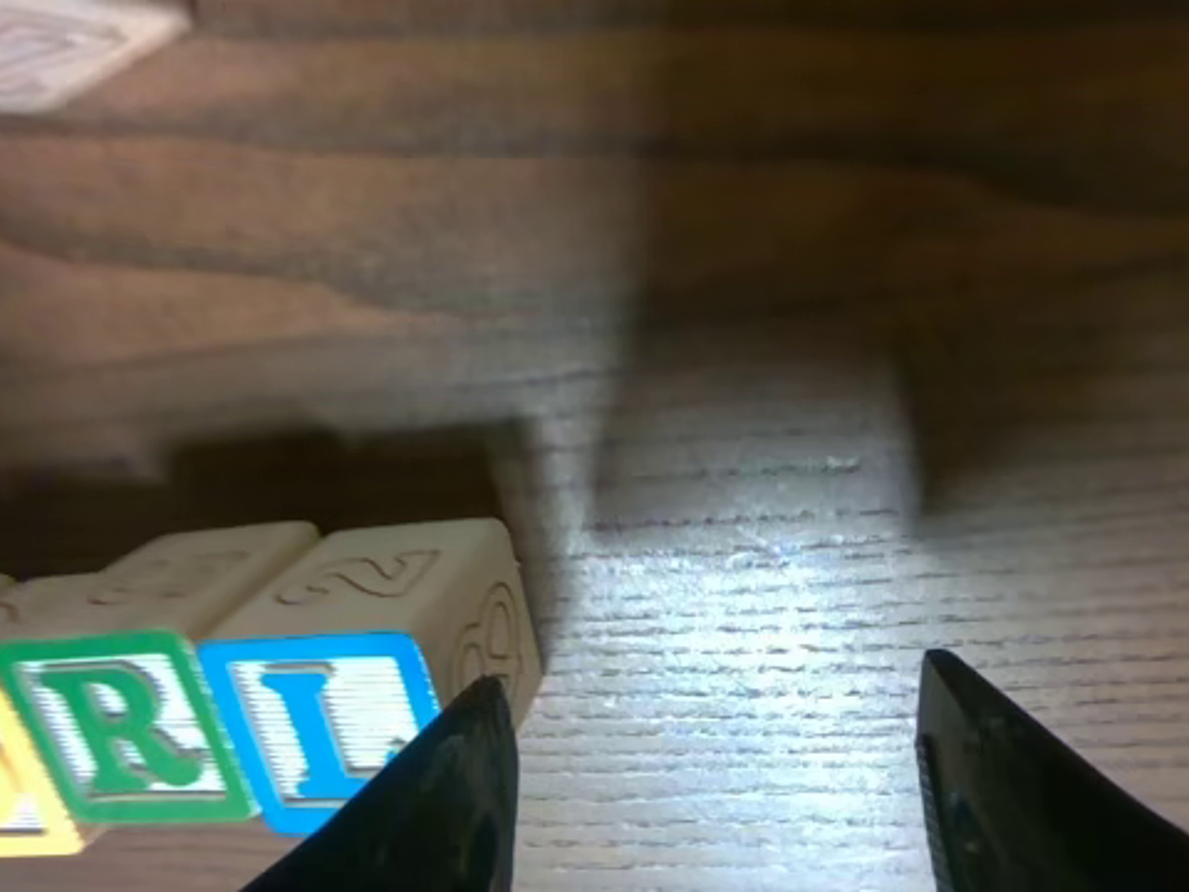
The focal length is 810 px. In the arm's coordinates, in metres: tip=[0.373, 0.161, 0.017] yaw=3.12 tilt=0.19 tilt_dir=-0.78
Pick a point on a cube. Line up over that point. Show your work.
Cube: pixel (3, 58)
Spot straight below the gripper: (718, 623)
Offset right in the image: about -0.081 m
Offset up in the image: about 0.076 m
Image right, in the arm's axes = (cos(yaw), sin(yaw)) = (cos(3.12), sin(3.12)) = (-1.000, 0.022)
Image up, in the arm's axes = (-sin(yaw), cos(yaw)) = (-0.022, -1.000)
Move = offset right * image right + offset up * image up = -0.081 * (-1.000, 0.022) + 0.076 * (-0.022, -1.000) = (0.079, -0.078) m
New position = tip + move = (0.373, 0.161) + (0.079, -0.078) = (0.452, 0.083) m
Length of the move = sqrt(0.079^2 + (-0.078)^2) = 0.111 m
Already lined up (within 0.02 m)? 0.111 >= 0.02, so no
